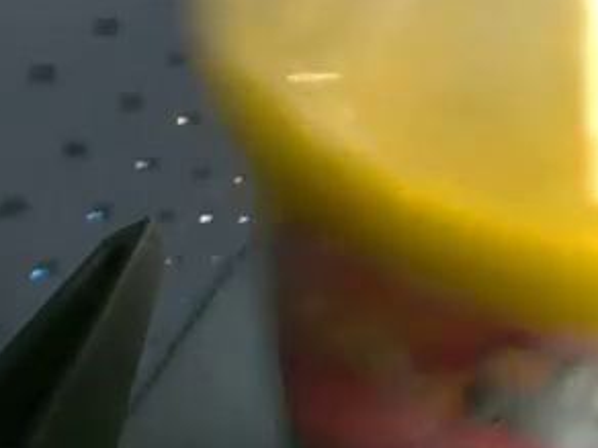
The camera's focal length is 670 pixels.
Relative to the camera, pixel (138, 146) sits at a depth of 24.2 cm.
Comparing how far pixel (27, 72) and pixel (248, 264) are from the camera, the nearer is pixel (27, 72).
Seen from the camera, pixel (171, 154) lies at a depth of 26.0 cm.
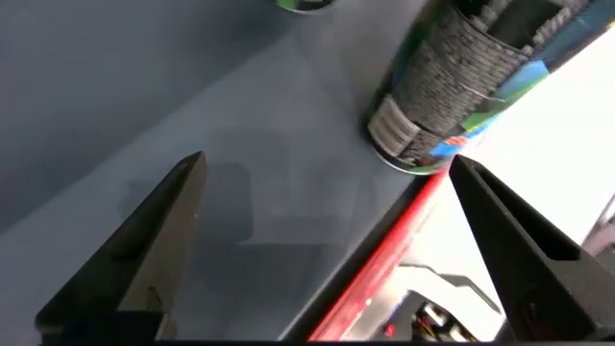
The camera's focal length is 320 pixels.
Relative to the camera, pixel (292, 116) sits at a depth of 20.1 cm.
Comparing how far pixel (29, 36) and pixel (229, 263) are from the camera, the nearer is pixel (229, 263).
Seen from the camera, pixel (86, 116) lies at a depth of 18.3 cm.
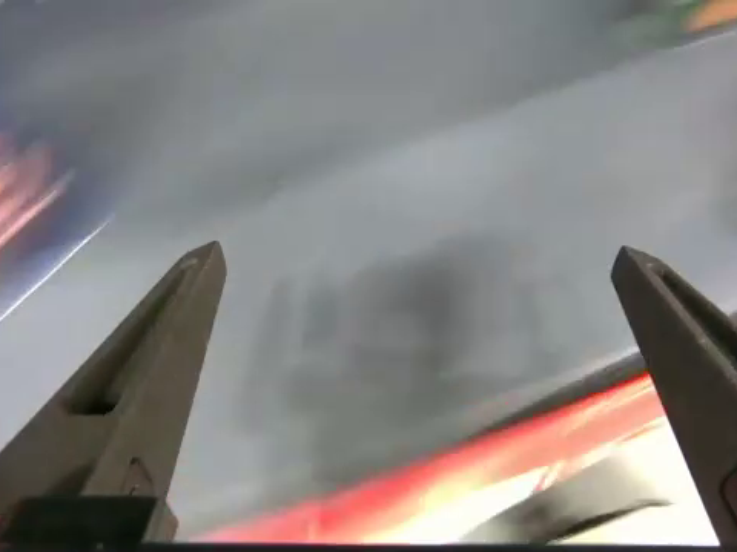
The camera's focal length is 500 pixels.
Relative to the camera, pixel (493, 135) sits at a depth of 24.4 cm.
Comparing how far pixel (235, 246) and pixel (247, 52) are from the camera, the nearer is pixel (235, 246).
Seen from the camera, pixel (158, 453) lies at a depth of 8.8 cm.
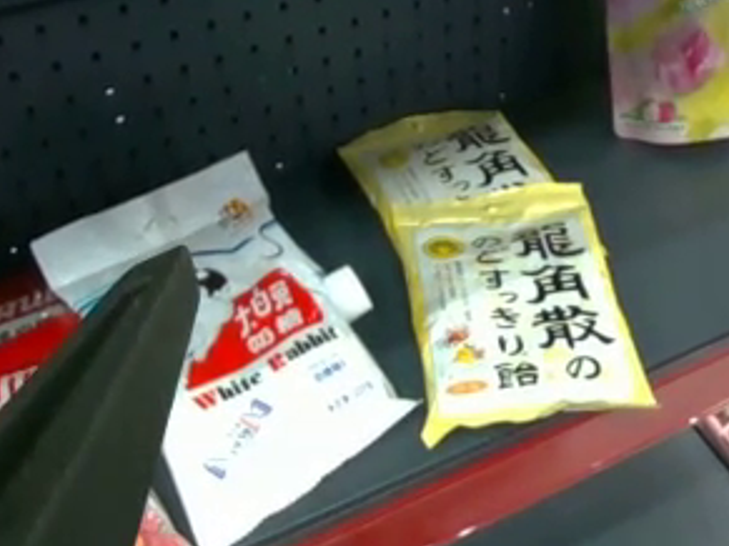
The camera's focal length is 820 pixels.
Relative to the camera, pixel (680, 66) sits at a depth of 60.1 cm.
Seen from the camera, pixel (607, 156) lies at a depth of 63.0 cm.
